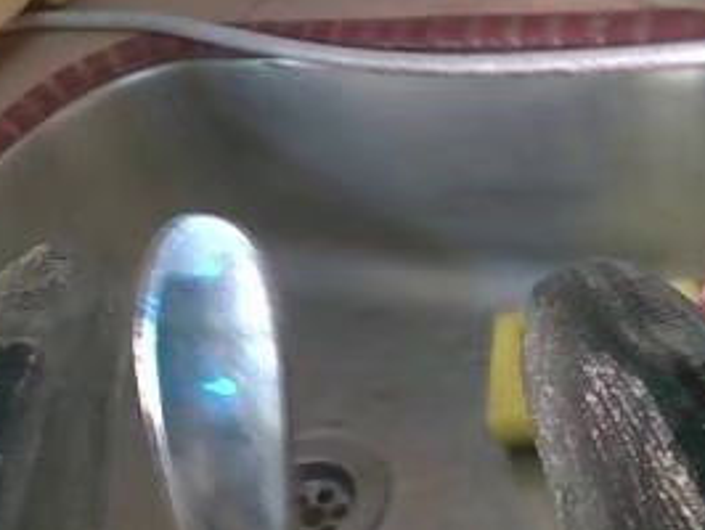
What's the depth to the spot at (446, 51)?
19.0 inches

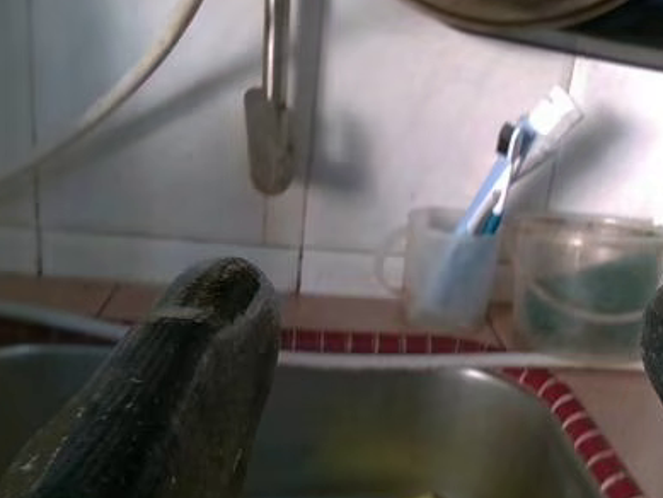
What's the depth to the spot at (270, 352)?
4.0 inches

